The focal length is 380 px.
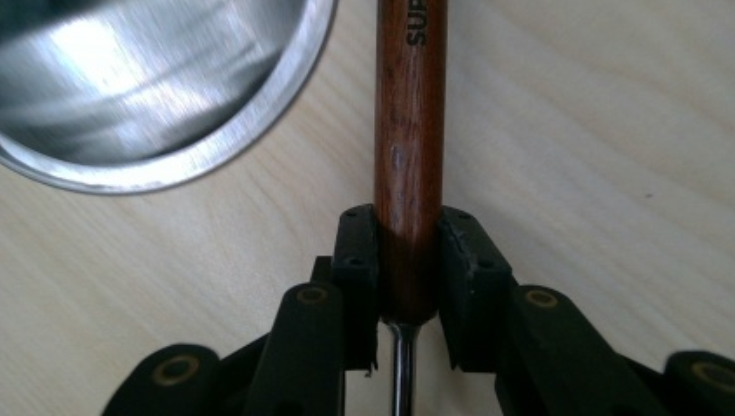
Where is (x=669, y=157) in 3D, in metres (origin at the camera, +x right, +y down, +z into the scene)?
(0.096, -0.016, 0.119)

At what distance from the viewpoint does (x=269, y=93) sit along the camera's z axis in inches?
4.84

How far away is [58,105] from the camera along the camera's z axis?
126 millimetres

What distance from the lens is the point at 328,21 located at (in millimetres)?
122

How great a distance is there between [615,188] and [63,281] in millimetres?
187

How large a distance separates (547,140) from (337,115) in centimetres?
6.8

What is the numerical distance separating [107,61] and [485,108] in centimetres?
12.5

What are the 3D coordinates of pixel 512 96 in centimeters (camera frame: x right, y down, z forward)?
(4.7, -3.6, 12.2)

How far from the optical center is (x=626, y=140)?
0.120m

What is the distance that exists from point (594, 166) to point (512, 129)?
0.028 m

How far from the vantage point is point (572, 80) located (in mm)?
121

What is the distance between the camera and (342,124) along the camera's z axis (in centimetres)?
12.4

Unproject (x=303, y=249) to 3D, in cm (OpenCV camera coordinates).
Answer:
(-2.1, 1.4, 12.5)

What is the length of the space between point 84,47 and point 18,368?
112 mm

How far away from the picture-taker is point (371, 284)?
0.238 ft

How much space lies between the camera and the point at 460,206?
0.402 ft

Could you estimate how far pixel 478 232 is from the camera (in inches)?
3.26

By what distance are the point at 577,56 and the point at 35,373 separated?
211 millimetres
